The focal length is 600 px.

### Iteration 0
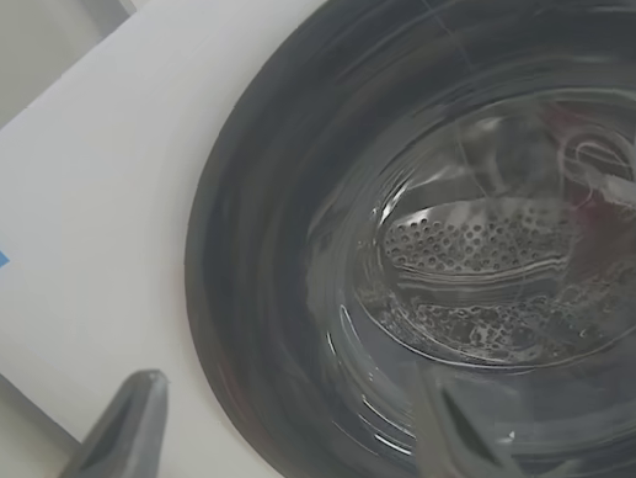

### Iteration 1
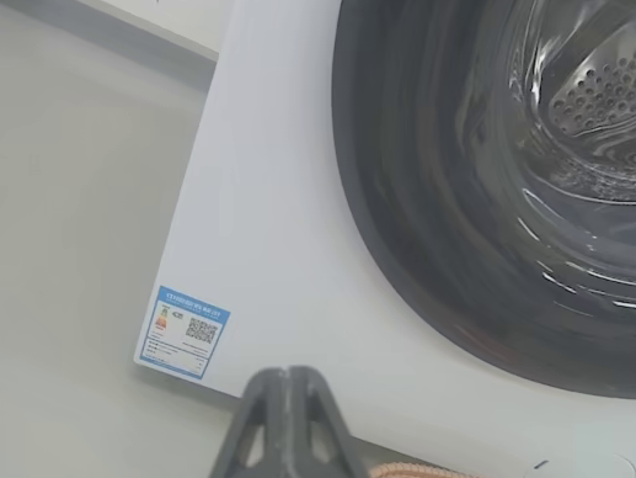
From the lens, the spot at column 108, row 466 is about 21.2 inches away.
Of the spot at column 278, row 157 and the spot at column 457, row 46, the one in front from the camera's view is the spot at column 457, row 46.
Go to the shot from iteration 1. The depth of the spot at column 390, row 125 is 15.6 inches.
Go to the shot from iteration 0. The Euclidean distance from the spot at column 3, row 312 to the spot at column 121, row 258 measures 5.4 inches.
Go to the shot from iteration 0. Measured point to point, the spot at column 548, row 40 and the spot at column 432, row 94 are 2.6 inches apart.
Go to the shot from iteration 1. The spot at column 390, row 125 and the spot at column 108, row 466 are 15.7 inches apart.
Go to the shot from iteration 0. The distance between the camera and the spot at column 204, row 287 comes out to 16.6 inches.
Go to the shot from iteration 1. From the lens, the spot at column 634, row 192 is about 17.6 inches away.
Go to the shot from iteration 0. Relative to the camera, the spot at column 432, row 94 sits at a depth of 14.5 inches.
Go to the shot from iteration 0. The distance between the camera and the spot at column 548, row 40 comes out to 13.8 inches.
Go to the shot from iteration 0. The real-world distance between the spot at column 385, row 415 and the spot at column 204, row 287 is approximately 7.0 inches.
